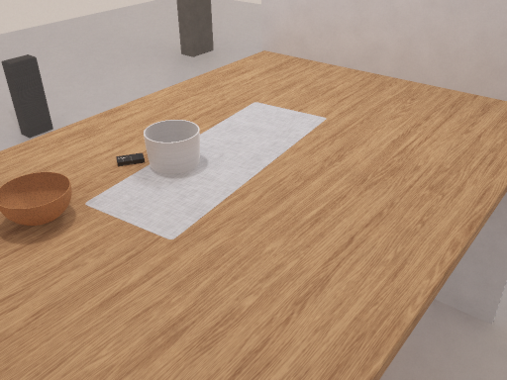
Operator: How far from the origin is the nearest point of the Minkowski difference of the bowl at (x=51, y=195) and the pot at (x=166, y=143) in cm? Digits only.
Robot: 18
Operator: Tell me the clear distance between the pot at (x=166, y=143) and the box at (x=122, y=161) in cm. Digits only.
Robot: 1
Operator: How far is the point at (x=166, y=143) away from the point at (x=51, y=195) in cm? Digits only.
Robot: 24
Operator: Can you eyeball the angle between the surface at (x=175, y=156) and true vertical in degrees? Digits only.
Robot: 3
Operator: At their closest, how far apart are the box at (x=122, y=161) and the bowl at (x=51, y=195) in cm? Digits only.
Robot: 15
